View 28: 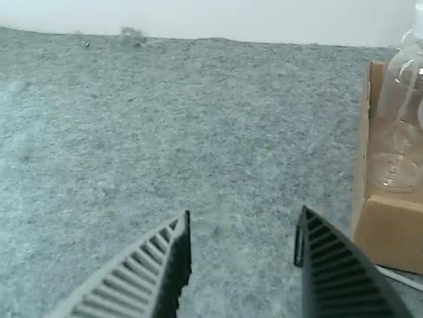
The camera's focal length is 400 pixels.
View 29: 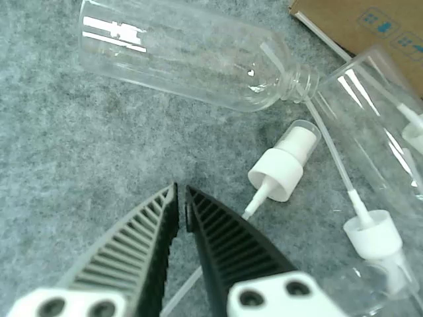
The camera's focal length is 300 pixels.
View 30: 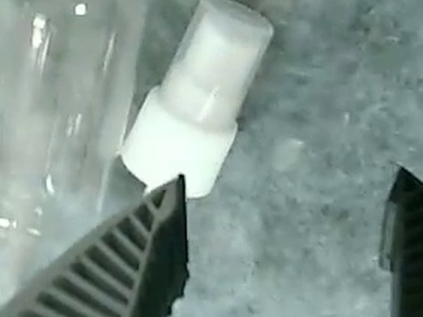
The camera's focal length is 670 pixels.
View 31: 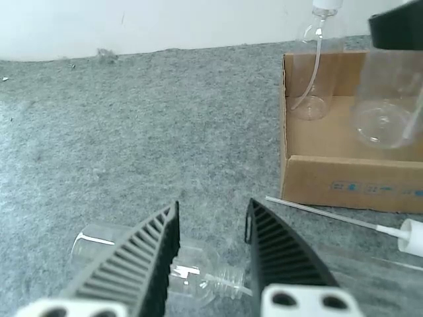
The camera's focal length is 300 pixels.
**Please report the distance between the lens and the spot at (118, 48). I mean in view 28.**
~21.0 inches

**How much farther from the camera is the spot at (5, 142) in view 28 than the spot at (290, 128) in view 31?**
3.9 inches

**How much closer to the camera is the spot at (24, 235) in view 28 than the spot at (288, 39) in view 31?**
4.9 inches

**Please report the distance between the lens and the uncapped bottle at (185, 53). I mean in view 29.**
~7.1 inches

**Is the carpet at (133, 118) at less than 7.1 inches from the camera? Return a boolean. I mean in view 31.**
False

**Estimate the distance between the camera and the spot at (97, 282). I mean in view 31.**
~3.2 inches

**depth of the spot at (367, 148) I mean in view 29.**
~6.5 inches

